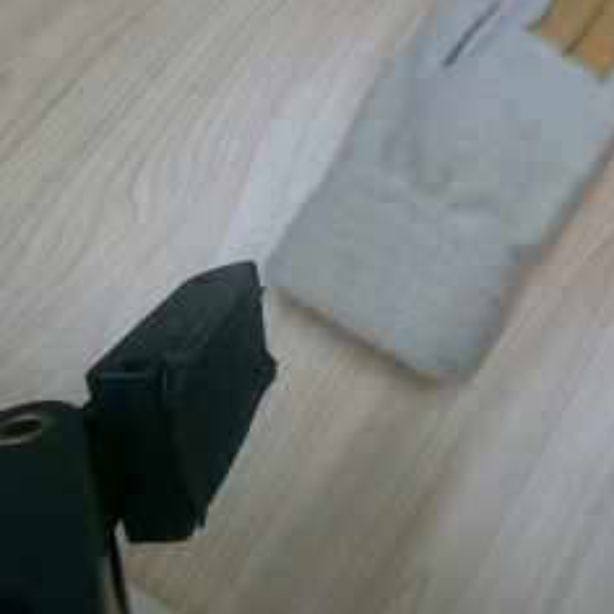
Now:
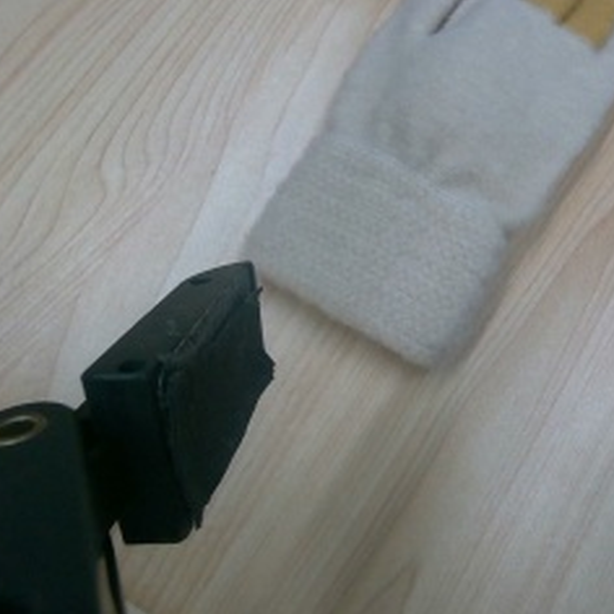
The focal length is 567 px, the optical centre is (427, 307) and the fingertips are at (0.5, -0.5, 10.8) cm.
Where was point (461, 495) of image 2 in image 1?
[471, 503]
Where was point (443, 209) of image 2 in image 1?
[455, 231]
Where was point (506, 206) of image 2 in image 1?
[514, 229]
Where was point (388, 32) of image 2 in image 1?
[403, 64]
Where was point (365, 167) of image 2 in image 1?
[381, 192]
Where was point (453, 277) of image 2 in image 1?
[465, 295]
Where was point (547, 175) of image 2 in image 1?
[553, 199]
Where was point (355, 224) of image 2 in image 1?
[372, 245]
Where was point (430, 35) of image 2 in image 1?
[443, 67]
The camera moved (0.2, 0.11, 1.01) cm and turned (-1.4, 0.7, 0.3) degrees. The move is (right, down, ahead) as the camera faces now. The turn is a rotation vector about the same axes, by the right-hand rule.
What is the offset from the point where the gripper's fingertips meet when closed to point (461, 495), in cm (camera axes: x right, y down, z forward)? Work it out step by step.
Match in image 1: (471, 503)
Lens distortion: small
Without the rotation = (471, 503) rotated by (1.4, -0.7, -0.3) degrees = (465, 487)
Shift in y = 487 − 495 = -8 px, too small to triangulate
Depth ≈ 17.4 cm
Right of the camera = (x − centre x) × depth ÷ focal length = (461 − 427) × 17.4 ÷ 567 = 1.0 cm
Down from the camera = (y − centre y) × depth ÷ focal length = (495 − 307) × 17.4 ÷ 567 = 5.8 cm
From the fingertips = (right, down, depth) − fingertips = (1.0, 5.8, 17.4) − (0.5, -0.5, 10.8) = (0.5, 6.3, 6.6) cm
Between the fingers? no
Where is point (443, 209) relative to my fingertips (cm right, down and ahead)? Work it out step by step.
Match in image 1: (455, 231)
Lens distortion: small
Without the rotation = (455, 231) rotated by (1.4, -0.7, -0.3) degrees = (448, 217)
Shift in y = 217 − 209 = 8 px, too small to triangulate
Depth ≈ 18.1 cm
Right of the camera = (x − centre x) × depth ÷ focal length = (443 − 427) × 18.1 ÷ 567 = 0.5 cm
Down from the camera = (y − centre y) × depth ÷ focal length = (209 − 307) × 18.1 ÷ 567 = -3.1 cm
From the fingertips = (right, down, depth) − fingertips = (0.5, -3.1, 18.1) − (0.5, -0.5, 10.8) = (0.0, -2.6, 7.3) cm
Between the fingers? no
